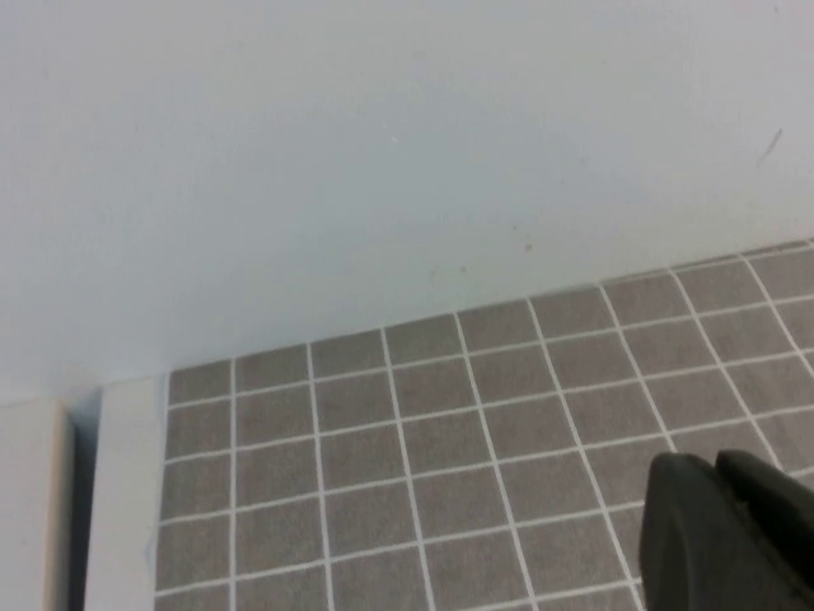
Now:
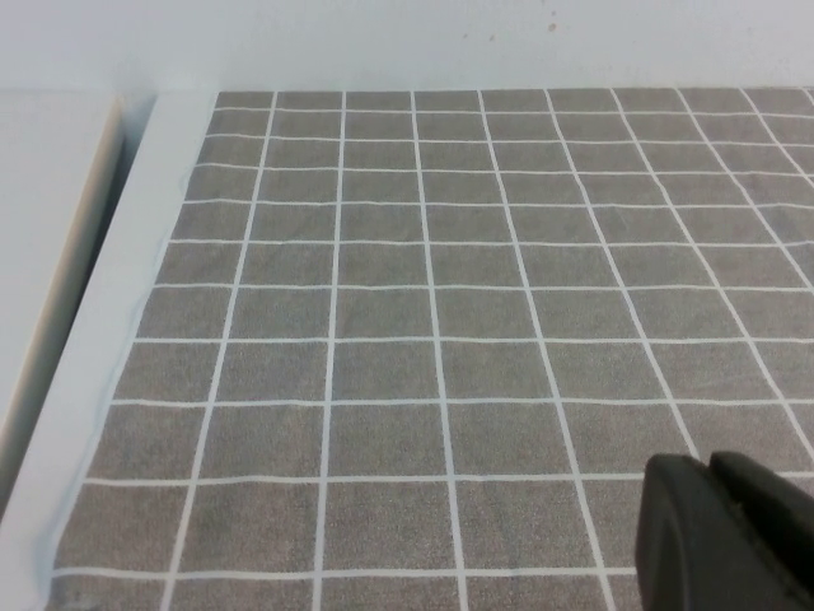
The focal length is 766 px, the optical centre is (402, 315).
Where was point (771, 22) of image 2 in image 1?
[772, 194]
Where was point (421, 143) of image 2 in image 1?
[405, 426]
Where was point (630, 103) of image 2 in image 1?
[625, 308]
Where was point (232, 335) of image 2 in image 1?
out of view
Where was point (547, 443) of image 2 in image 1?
out of view
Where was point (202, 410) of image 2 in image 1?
out of view
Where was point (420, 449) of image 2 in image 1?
out of view
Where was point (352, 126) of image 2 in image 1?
[326, 408]
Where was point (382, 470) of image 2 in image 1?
out of view
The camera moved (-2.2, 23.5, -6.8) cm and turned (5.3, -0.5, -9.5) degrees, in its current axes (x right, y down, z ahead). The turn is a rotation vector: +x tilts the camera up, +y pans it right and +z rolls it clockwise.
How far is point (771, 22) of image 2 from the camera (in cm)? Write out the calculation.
In image 1: (772, 194)
Lens distortion: small
With the camera's turn undone = (772, 194) rotated by (-5.3, 0.5, 9.5) degrees = (787, 328)
Shift in y = 328 - 22 = 306 px
Pixels from centre = 328 - 315 = 13 px
Depth = (focal length × move down - pixels from centre × move ahead) / shift = (766 × 23.5 - 13 × (-6.8)) / 306 = (18001 - (-88.4)) / 306 = 18089.4 / 306 = 59.1 cm
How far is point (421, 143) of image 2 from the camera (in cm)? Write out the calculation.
In image 1: (405, 426)
Lens distortion: small
With the camera's turn undone = (405, 426) rotated by (-5.3, 0.5, 9.5) degrees = (387, 499)
Shift in y = 499 - 143 = 356 px
Pixels from centre = 499 - 315 = 184 px
Depth = (focal length × move down - pixels from centre × move ahead) / shift = (766 × 23.5 - 184 × (-6.8)) / 356 = (18001 - (-1251.2)) / 356 = 19252.2 / 356 = 54.1 cm
